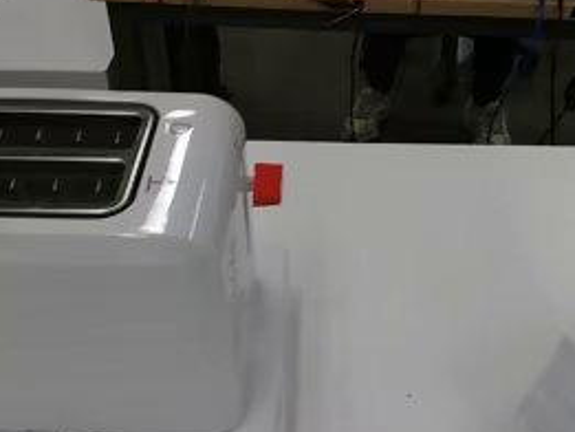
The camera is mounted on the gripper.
Estimate the camera's range to the point at (x=274, y=428).
Answer:
476 millimeters.
Let me know the depth of the point at (x=56, y=362).
Answer:
415 millimeters.
which one is more distant the point at (x=335, y=276) or the point at (x=221, y=175)
Answer:
The point at (x=335, y=276).
